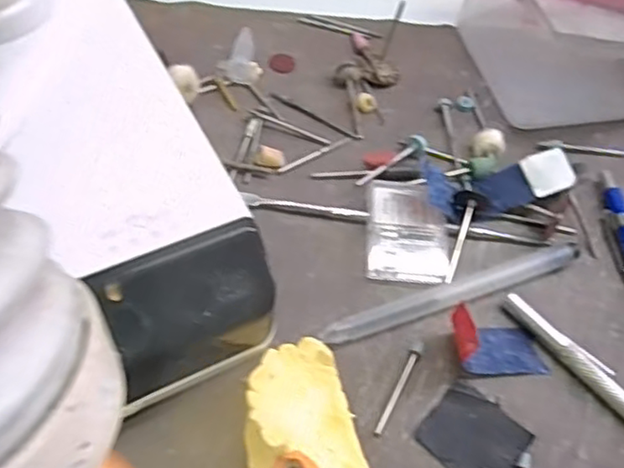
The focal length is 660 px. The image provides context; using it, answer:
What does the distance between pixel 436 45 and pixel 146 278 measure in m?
0.247

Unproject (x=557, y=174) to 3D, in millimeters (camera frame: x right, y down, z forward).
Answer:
(111, -27, 303)

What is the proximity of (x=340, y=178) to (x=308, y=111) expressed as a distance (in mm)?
43

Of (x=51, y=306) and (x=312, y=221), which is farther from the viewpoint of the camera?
(x=312, y=221)

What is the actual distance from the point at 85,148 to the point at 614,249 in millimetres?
237

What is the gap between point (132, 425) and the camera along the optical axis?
23.0cm

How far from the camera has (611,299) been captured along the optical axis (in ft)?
0.969

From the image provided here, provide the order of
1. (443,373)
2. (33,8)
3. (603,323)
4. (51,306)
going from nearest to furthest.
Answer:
(51,306) → (33,8) → (443,373) → (603,323)

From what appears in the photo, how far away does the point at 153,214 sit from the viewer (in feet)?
0.654

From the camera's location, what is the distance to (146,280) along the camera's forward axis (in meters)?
0.191

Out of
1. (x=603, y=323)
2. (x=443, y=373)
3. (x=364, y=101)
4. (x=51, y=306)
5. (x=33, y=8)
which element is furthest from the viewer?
(x=364, y=101)

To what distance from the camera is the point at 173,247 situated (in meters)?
0.195

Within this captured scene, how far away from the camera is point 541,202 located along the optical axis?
0.991ft

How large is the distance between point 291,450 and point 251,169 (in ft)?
0.437

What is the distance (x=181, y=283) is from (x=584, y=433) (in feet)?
0.551

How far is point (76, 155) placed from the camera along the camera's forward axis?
0.678 feet

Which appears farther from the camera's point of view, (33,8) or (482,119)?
(482,119)

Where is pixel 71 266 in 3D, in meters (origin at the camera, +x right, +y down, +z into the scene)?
(-0.069, 0.009, 0.184)

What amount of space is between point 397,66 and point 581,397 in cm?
18.8

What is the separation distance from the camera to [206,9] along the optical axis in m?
0.356

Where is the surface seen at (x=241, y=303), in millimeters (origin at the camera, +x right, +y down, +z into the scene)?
(-22, 21, 203)

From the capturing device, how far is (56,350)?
0.088 metres
